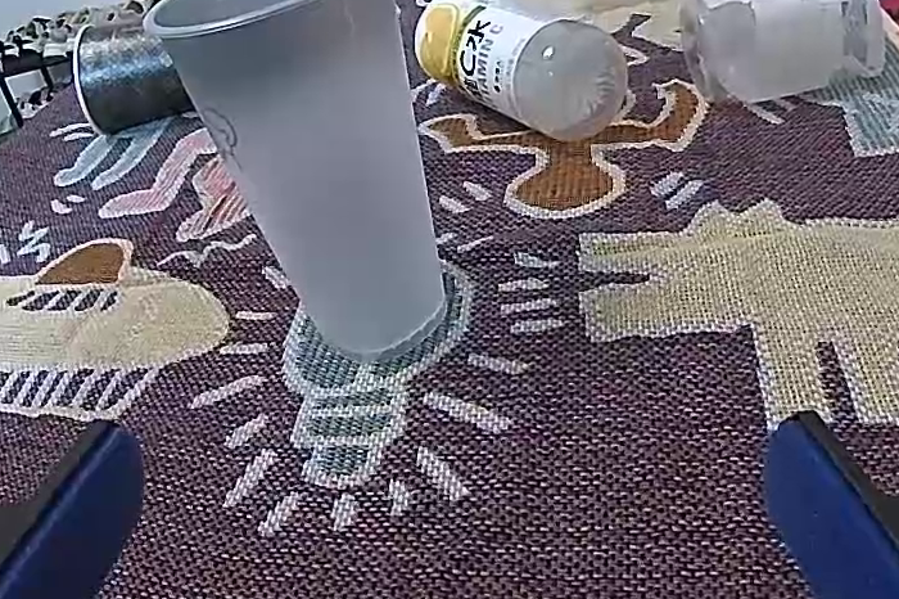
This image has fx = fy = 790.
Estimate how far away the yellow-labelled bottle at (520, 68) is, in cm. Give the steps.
Physical size ≈ 5.4 cm
Edges: (507, 117), (535, 18)
Size in the image = √((535 - 507)² + (117 - 18)²) = 103 px
Depth = focal length × physical size / size in the image = 790 × 5.4 / 103 = 41.4 cm
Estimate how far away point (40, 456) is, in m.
0.29
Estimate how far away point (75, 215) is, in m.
0.47
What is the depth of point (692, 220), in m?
0.33
